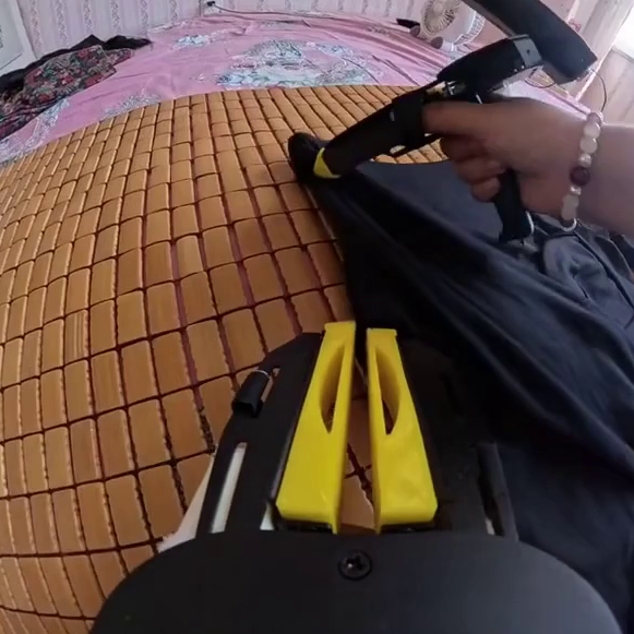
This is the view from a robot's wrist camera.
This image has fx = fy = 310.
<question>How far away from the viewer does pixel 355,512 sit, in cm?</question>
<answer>12.5cm</answer>
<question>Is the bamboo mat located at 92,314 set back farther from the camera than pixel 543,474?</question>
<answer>yes</answer>
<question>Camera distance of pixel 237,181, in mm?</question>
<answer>235mm</answer>
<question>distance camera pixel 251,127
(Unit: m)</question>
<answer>0.291m</answer>
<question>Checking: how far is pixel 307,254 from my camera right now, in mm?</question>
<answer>202mm</answer>
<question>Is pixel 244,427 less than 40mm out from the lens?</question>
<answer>no</answer>
